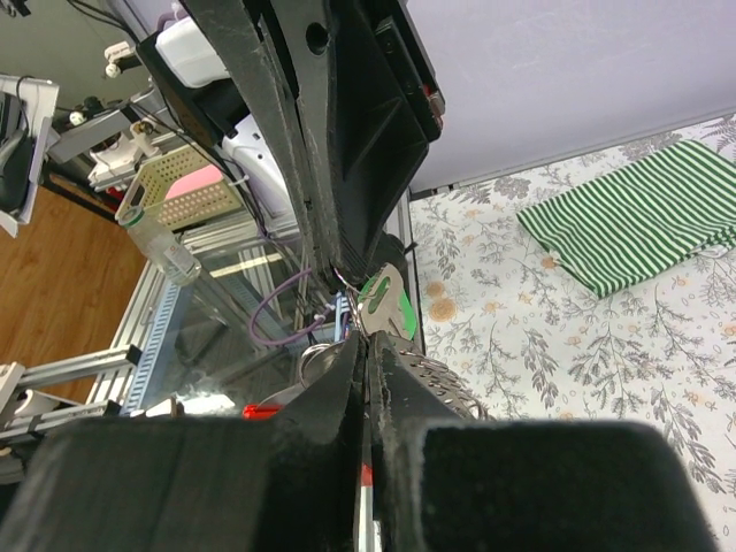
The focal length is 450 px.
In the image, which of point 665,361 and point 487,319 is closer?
point 665,361

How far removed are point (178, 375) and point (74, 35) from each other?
6.335ft

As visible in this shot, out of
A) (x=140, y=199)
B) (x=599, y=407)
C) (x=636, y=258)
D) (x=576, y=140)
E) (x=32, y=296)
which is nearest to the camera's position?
(x=599, y=407)

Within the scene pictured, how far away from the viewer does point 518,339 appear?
57.3 centimetres

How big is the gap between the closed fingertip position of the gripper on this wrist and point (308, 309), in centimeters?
59.5

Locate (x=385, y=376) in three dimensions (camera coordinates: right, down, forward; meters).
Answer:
(0.003, 0.021, 0.101)

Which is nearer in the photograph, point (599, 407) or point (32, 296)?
point (599, 407)

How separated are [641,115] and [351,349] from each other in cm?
85.4

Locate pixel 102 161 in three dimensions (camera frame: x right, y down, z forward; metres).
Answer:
(-0.789, -0.351, 1.306)

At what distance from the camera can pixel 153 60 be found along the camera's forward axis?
1.452 feet

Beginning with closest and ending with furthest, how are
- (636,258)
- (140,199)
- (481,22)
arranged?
(636,258), (481,22), (140,199)

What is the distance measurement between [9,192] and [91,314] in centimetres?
167.5

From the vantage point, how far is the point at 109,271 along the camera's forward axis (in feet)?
7.148

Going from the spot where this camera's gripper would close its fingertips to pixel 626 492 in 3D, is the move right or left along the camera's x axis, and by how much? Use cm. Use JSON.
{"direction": "right", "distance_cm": 1.8}

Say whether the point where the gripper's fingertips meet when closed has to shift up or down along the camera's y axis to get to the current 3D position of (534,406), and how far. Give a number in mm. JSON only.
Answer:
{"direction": "down", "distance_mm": 125}

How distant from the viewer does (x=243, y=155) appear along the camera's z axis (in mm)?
510

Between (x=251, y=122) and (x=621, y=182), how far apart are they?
534 millimetres

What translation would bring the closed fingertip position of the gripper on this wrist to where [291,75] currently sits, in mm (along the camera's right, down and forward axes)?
(-27, -89, 3)

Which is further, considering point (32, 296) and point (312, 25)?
point (32, 296)

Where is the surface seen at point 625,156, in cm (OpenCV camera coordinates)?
(40.2, -19.8, 70.9)

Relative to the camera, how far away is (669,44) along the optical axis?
679 mm

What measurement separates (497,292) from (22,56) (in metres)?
2.411

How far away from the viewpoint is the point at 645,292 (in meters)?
0.555

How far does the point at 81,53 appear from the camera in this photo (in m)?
1.955

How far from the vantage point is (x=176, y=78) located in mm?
458

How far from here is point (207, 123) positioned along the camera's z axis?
48.6 cm

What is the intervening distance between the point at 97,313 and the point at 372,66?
223.1cm
